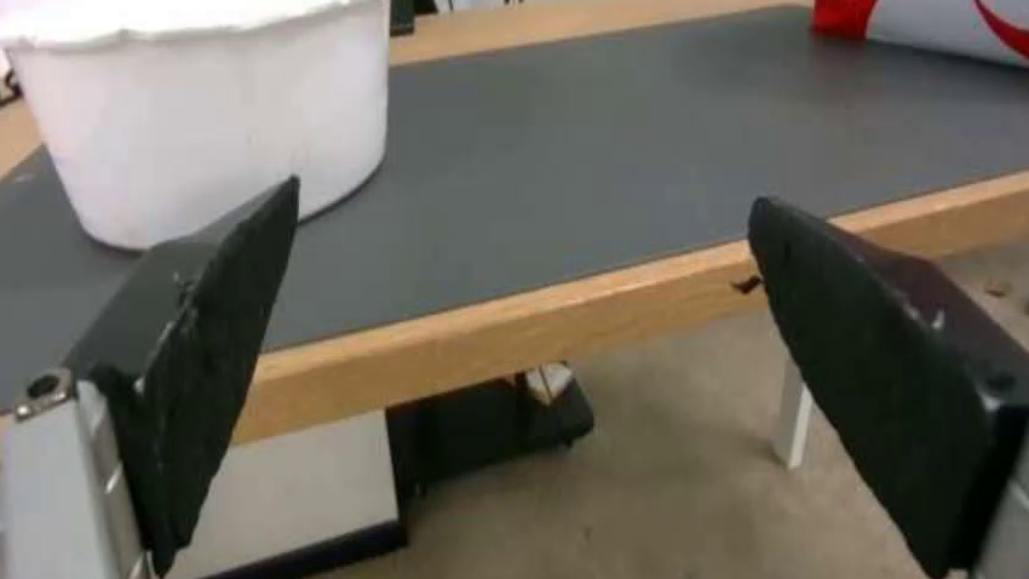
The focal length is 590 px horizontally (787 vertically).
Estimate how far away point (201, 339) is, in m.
0.093
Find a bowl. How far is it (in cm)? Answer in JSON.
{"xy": [205, 97], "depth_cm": 28.9}
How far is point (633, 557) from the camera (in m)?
1.089
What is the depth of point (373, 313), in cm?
27.8
